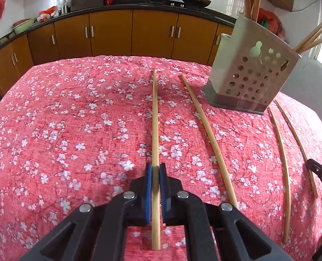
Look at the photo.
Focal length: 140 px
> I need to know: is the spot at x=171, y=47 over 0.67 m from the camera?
Yes.
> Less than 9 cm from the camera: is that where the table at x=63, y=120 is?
No.
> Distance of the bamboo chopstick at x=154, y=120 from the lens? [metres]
About 0.163 m.
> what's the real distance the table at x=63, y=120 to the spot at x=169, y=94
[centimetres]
About 15.4 cm.
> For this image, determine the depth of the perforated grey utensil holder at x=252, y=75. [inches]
About 6.2 in.
